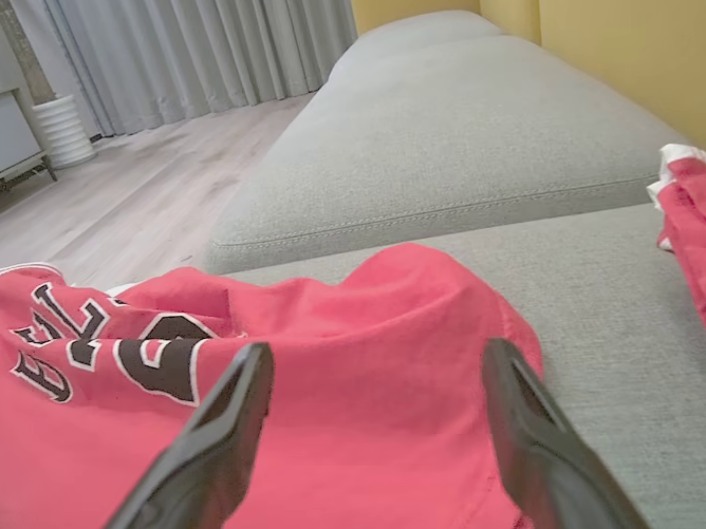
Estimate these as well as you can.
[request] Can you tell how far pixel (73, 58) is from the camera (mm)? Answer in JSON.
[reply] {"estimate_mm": 3631}
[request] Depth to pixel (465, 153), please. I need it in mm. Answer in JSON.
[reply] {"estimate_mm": 572}
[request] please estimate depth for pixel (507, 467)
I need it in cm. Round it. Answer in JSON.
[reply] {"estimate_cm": 8}
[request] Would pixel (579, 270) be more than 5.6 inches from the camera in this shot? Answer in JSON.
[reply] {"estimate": true}
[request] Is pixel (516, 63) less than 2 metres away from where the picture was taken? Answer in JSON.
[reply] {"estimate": true}
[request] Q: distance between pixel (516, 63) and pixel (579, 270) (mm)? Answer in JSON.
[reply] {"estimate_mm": 765}
